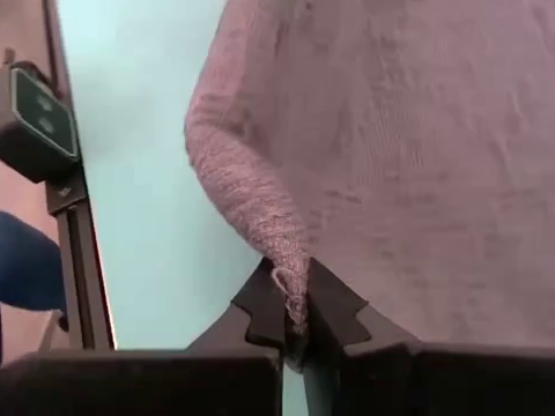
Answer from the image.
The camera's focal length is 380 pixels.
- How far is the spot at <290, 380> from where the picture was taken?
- 16.1 cm.
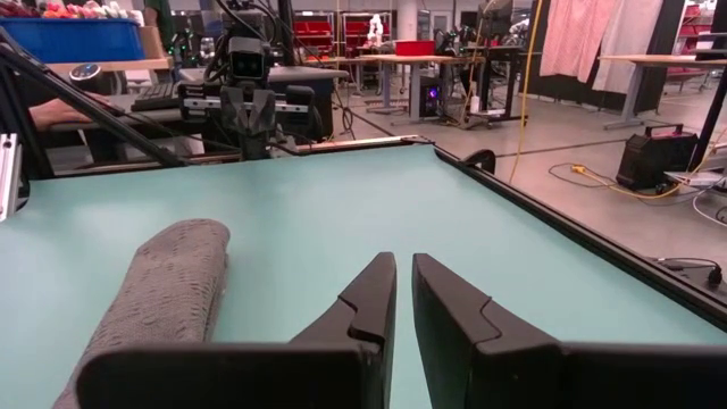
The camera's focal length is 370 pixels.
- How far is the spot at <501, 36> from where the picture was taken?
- 382.2 cm.
